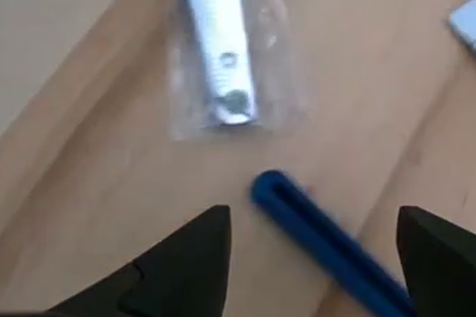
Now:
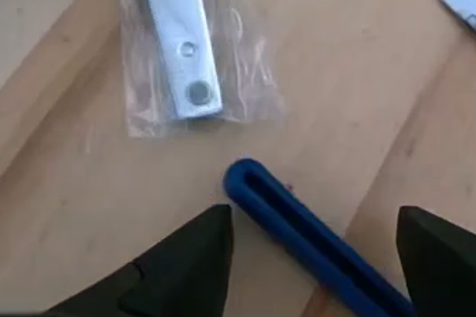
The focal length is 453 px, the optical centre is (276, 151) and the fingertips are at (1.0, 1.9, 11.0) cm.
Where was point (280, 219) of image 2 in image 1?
[301, 223]
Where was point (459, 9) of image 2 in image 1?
[465, 33]
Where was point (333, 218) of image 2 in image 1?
[346, 221]
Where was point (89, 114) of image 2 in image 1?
[130, 116]
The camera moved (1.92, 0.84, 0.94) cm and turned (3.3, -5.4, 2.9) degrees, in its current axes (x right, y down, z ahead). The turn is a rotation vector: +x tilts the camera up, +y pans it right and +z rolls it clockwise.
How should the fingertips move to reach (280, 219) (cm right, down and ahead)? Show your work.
Match in image 1: (301, 223)
Lens distortion: small
Corrected for the turn = (301, 223) rotated by (-3.3, 5.4, -2.9) degrees = (349, 248)
Shift in x = 349 - 280 = 69 px
Pixels from centre = 349 - 276 = 73 px
Depth = (focal length * move right - pixels from centre * move ahead) / shift = (453 * 1.92 - 73 * 0.94) / 69 = (869.76 - 68.62) / 69 = 801.14 / 69 = 11.6 cm
Right of the camera = (x - centre x) * depth / focal length = (280 - 276) * 11.6 / 453 = 0.1 cm
Down from the camera = (y - centre y) * depth / focal length = (219 - 151) * 11.6 / 453 = 1.7 cm
From the fingertips = (right, down, depth) - fingertips = (0.1, 1.7, 11.6) - (1.0, 1.9, 11.0) = (-0.9, -0.2, 0.6) cm
Between the fingers? maybe
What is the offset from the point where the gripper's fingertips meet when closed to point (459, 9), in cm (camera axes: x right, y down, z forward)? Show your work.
Match in image 1: (465, 33)
Lens distortion: small
Corrected for the turn = (465, 33) rotated by (-3.3, 5.4, -2.9) degrees = (508, 45)
Shift in x = 508 - 459 = 49 px
Pixels from centre = 508 - 276 = 232 px
Depth = (focal length * move right - pixels from centre * move ahead) / shift = (453 * 1.92 - 232 * 0.94) / 49 = (869.76 - 218.08) / 49 = 651.68 / 49 = 13.3 cm
Right of the camera = (x - centre x) * depth / focal length = (459 - 276) * 13.3 / 453 = 5.4 cm
Down from the camera = (y - centre y) * depth / focal length = (9 - 151) * 13.3 / 453 = -4.2 cm
From the fingertips = (right, down, depth) - fingertips = (5.4, -4.2, 13.3) - (1.0, 1.9, 11.0) = (4.4, -6.1, 2.3) cm
Between the fingers? no
